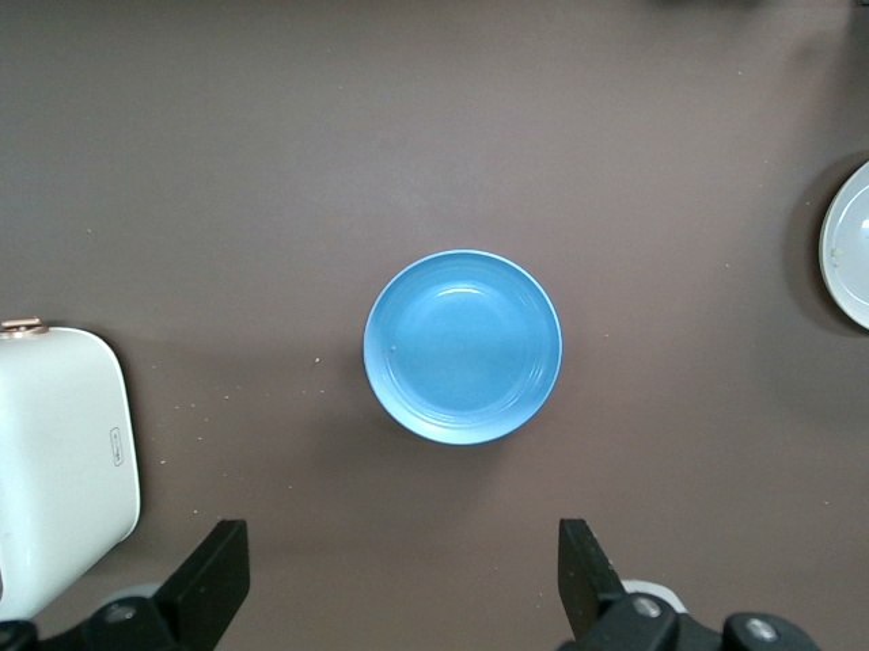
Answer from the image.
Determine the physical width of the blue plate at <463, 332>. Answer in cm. approx. 19.7 cm
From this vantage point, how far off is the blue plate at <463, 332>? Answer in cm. approx. 54.3 cm
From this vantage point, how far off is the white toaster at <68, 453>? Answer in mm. approx. 438 mm
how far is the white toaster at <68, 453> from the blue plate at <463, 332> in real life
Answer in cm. approx. 36.7 cm
